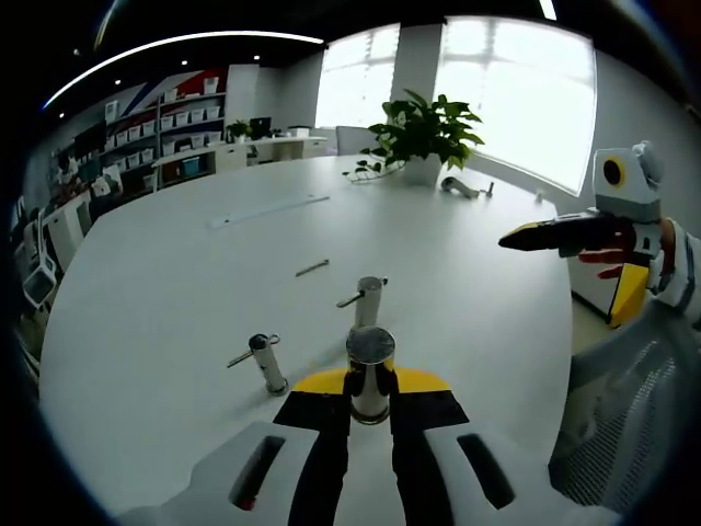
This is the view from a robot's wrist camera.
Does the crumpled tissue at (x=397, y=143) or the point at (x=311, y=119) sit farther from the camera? Crumpled tissue not found.
What distance separates the point at (x=432, y=335) from the camera? A rough figure will do. Roughly 0.2m.
